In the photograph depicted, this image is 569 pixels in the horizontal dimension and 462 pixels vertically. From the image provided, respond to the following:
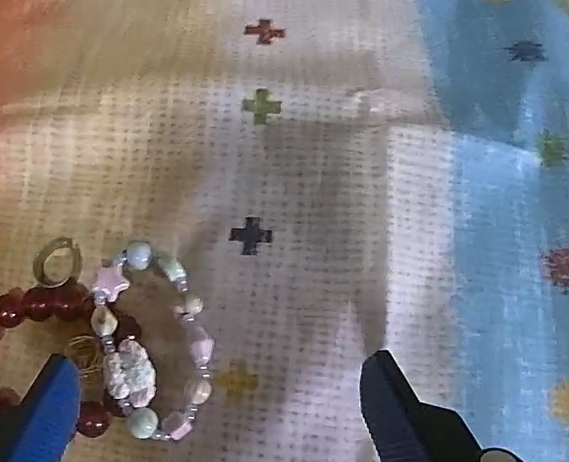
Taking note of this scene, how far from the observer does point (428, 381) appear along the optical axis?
179 millimetres

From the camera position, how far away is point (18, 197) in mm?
197

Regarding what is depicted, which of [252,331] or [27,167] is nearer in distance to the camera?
[252,331]

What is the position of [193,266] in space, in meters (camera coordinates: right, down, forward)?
(-0.034, 0.013, 0.190)

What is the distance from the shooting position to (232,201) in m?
0.201

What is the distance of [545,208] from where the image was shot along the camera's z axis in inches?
8.34

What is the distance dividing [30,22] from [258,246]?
0.182m

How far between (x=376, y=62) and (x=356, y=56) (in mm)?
10

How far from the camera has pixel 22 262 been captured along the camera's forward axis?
187mm

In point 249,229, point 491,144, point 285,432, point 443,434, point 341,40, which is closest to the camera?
point 443,434

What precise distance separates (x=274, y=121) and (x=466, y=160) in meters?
0.085

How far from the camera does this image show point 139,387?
0.520ft

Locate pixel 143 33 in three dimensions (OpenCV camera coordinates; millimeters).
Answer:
(-68, -99, 235)

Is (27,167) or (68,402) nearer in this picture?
(68,402)

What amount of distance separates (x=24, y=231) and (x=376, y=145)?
15.0cm

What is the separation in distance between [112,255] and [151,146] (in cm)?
5.0

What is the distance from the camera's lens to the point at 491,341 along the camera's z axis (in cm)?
18.6

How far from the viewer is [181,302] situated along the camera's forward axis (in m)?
0.182

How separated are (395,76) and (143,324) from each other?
0.522 feet

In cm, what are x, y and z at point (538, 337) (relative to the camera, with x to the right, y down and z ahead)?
(10.5, 4.3, 18.9)

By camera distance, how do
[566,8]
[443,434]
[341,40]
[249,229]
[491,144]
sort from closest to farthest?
[443,434]
[249,229]
[491,144]
[341,40]
[566,8]

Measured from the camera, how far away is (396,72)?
23.5cm
